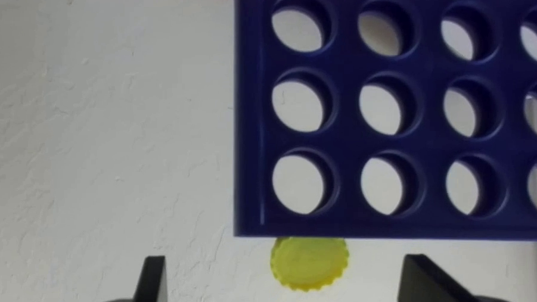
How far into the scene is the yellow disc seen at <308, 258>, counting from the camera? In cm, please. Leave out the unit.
17
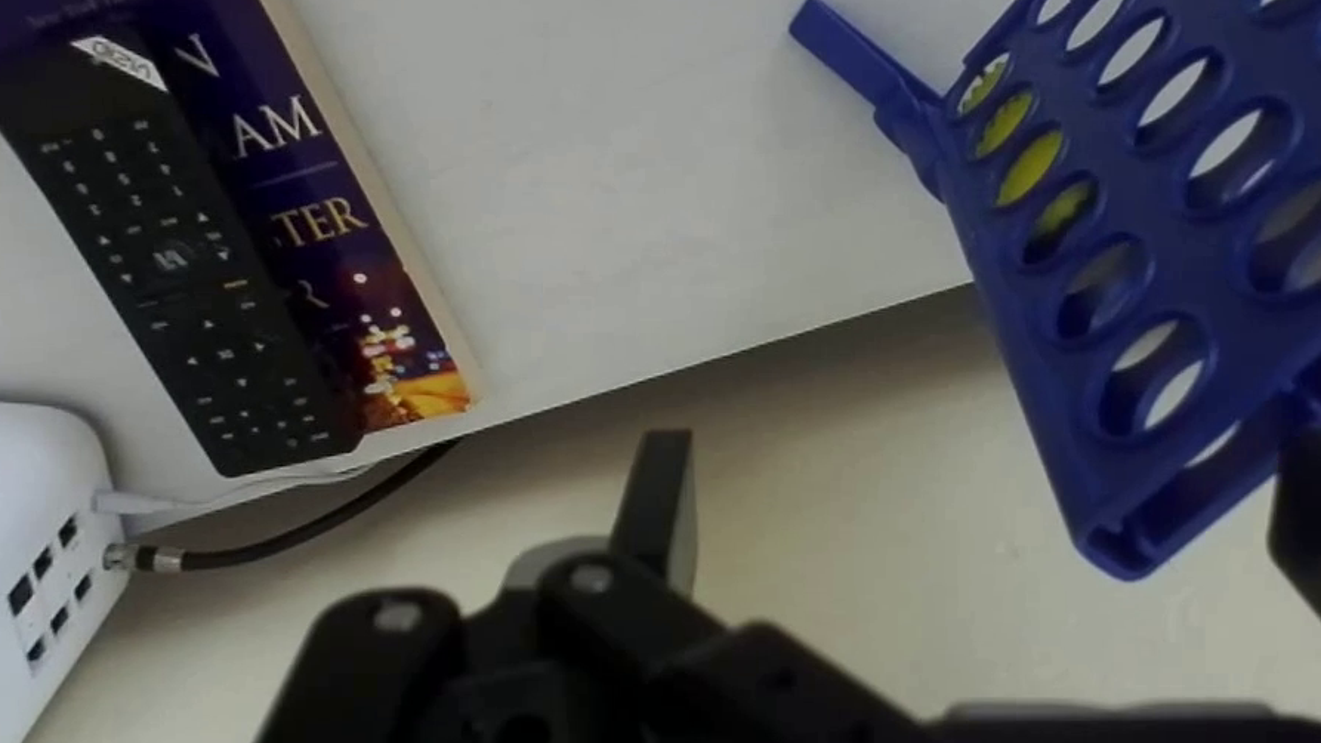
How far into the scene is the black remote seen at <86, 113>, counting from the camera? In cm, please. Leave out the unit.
33
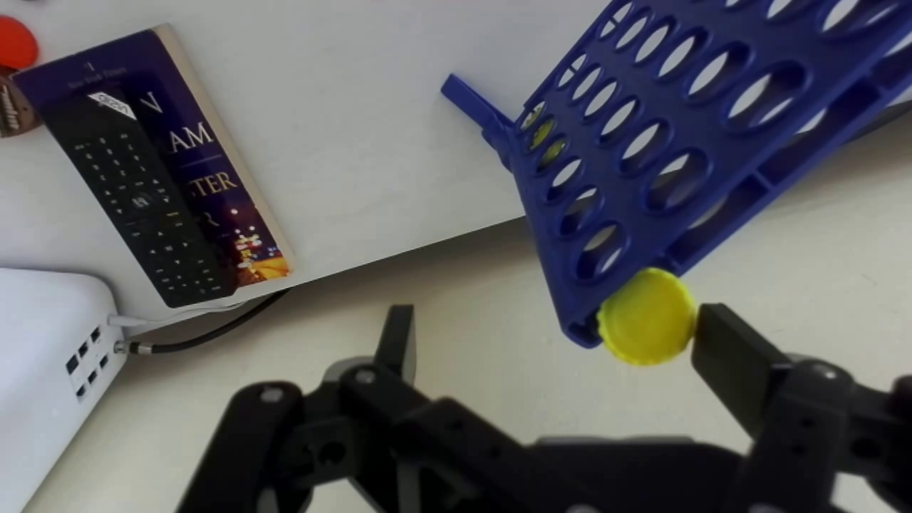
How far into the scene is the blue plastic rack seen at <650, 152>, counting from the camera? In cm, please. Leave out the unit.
20
